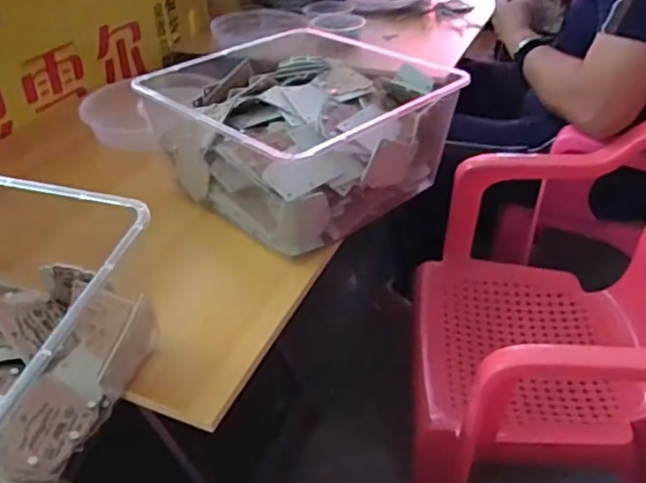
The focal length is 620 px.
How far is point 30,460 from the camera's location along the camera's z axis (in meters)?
0.456

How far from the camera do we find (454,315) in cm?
95.7

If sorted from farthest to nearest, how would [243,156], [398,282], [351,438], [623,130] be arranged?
[398,282] → [351,438] → [623,130] → [243,156]

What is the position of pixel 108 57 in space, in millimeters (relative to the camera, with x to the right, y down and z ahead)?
(-393, -336, 1122)

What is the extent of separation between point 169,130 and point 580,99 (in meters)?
0.585

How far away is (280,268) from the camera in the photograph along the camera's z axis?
66.6cm

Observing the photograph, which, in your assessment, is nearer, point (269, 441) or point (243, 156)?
point (243, 156)

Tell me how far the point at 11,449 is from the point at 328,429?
30.04 inches

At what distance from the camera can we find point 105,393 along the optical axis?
20.13 inches

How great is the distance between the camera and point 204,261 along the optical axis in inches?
27.06

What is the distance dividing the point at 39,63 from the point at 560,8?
87.6 centimetres

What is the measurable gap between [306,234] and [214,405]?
0.221m

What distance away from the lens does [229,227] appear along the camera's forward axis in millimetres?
722

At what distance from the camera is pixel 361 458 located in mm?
1160

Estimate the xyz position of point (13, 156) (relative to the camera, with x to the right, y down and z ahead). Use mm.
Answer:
(-456, -125, 898)

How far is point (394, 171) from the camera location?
0.726 meters

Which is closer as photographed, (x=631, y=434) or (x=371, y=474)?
(x=631, y=434)

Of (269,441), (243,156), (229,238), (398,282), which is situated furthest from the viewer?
(398,282)

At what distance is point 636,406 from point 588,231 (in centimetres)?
40.8

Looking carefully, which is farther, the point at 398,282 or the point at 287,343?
the point at 398,282

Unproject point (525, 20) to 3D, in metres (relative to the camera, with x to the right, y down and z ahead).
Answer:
(0.338, -0.369, 1.052)

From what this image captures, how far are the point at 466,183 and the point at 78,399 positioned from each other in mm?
677

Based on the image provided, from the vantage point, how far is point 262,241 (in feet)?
2.259
